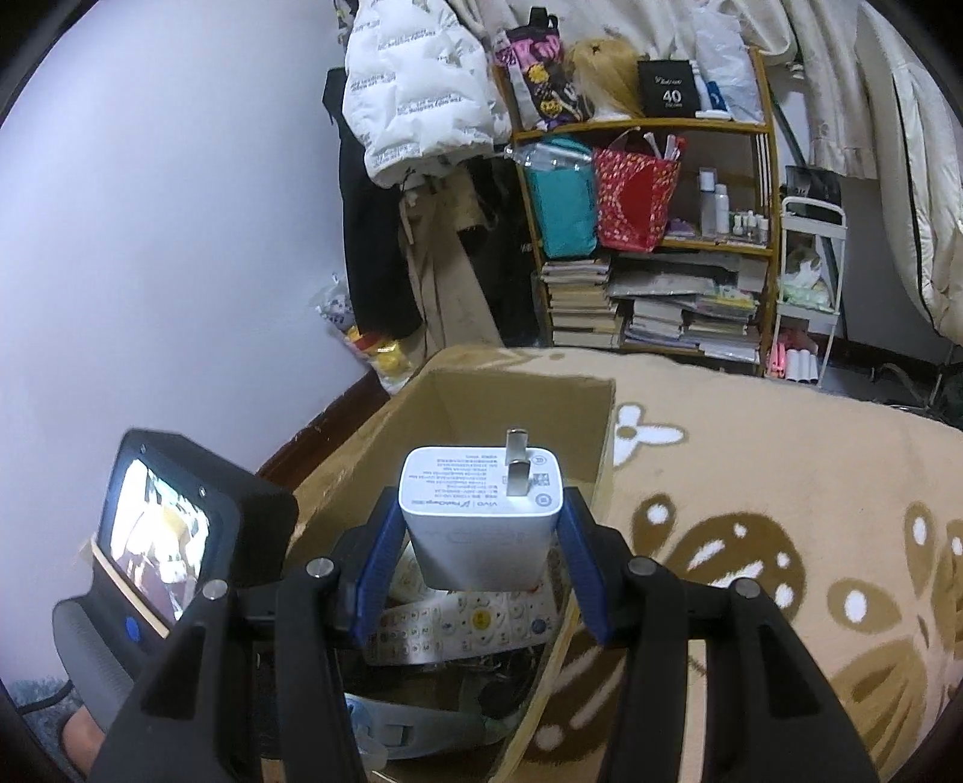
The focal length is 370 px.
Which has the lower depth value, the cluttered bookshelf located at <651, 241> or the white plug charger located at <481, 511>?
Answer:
The white plug charger.
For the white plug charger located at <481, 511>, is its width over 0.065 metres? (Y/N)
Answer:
N.
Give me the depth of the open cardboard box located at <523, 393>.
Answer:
26.2 centimetres.
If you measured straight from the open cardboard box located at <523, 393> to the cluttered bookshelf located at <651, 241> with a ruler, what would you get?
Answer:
73.7 centimetres.
